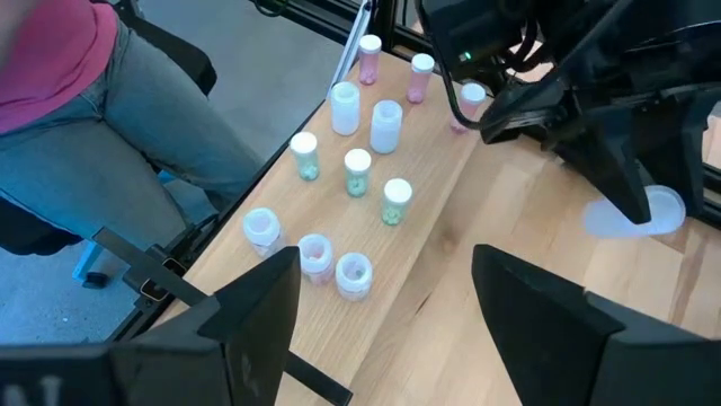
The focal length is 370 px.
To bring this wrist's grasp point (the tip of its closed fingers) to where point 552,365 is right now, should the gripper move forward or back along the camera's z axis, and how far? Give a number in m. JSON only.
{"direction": "back", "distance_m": 0.036}

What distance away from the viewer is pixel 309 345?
34.6cm

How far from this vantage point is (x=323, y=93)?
1661 millimetres

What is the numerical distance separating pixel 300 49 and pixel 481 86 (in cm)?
158.0

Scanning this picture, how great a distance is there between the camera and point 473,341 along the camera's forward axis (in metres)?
0.39

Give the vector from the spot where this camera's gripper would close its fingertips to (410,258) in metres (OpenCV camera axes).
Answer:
(0.039, 0.042, 0.278)

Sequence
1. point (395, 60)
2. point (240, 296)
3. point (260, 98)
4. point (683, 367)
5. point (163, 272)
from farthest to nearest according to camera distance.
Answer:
point (260, 98)
point (395, 60)
point (163, 272)
point (240, 296)
point (683, 367)

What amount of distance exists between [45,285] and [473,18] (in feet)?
5.21

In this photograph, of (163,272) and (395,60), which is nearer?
(163,272)

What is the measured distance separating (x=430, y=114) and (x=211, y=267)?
329mm

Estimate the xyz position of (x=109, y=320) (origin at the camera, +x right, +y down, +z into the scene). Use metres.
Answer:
(-0.849, 0.395, 1.186)

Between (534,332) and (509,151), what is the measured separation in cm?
47.1

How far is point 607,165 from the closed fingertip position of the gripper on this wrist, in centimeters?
19.6

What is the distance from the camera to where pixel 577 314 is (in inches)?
2.58

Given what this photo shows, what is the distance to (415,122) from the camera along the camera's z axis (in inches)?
18.75

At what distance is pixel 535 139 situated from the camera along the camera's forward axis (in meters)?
0.52

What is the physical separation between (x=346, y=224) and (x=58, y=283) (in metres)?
1.36

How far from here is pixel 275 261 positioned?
0.09m

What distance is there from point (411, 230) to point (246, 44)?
1746 millimetres

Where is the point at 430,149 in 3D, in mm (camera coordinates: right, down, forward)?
(84, -67, 456)

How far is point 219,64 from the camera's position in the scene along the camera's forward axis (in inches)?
68.29

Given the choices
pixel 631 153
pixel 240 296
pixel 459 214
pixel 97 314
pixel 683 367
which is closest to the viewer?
pixel 683 367

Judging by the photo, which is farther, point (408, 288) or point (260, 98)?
point (260, 98)

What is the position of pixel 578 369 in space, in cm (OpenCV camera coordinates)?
(3.9, 3.1, 6.5)

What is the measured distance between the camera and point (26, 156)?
51.0 cm

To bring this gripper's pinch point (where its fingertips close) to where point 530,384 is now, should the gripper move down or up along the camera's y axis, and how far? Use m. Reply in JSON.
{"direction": "down", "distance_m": 0.023}

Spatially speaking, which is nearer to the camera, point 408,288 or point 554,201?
point 408,288
